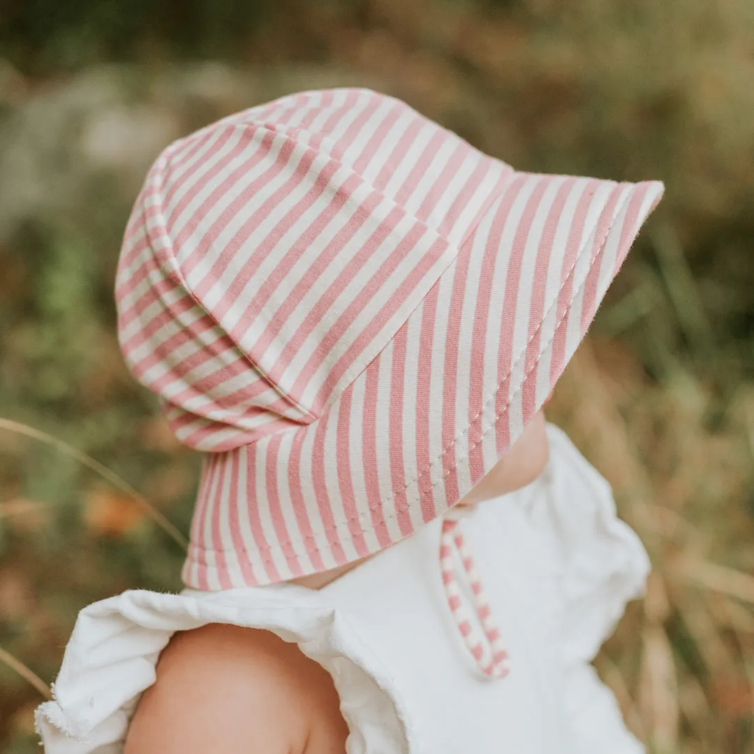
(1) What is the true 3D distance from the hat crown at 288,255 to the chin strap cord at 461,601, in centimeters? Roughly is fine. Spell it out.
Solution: eighteen centimetres
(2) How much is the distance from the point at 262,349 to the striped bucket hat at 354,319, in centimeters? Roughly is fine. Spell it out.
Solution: four centimetres
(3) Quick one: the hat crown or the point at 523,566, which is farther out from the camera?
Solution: the point at 523,566
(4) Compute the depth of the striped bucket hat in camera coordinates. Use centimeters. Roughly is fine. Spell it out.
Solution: forty-seven centimetres
